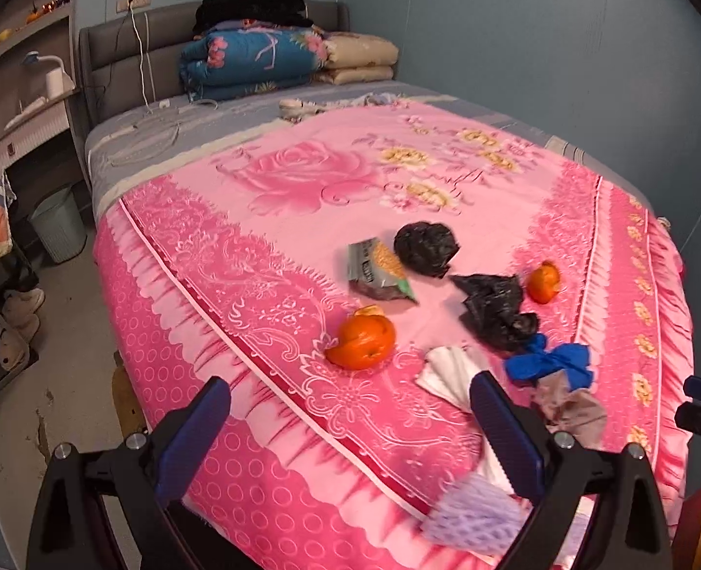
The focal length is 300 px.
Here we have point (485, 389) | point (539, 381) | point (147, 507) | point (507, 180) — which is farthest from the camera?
point (507, 180)

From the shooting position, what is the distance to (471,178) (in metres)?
0.561

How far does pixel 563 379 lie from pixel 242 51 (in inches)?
54.18

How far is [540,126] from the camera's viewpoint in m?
1.241

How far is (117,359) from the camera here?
689mm

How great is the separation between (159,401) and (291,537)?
0.559 feet

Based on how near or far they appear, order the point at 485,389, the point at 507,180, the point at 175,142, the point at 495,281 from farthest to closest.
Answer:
the point at 175,142 → the point at 507,180 → the point at 495,281 → the point at 485,389

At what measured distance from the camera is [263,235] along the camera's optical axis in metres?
0.383

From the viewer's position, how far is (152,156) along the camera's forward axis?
0.620m

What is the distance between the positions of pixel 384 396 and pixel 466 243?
26.9cm

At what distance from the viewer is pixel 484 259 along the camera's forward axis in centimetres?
38.9

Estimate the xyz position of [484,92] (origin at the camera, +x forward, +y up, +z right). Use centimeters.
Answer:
(135.9, 112.9, 77.4)

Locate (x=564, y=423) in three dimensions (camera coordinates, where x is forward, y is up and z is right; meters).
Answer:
(0.194, -0.120, 0.189)

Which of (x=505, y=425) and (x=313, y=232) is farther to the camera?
(x=313, y=232)

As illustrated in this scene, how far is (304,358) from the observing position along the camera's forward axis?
0.841 feet

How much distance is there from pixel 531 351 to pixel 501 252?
0.188m

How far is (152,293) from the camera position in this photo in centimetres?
30.0

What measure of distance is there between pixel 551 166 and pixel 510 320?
2.309 ft

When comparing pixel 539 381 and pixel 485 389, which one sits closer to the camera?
pixel 485 389

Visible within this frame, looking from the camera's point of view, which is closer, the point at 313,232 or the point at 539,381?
the point at 539,381

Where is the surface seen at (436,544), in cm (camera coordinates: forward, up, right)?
(14.9, -18.6, 6.3)

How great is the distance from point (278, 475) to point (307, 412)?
0.056 meters

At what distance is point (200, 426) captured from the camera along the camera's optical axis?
0.276ft
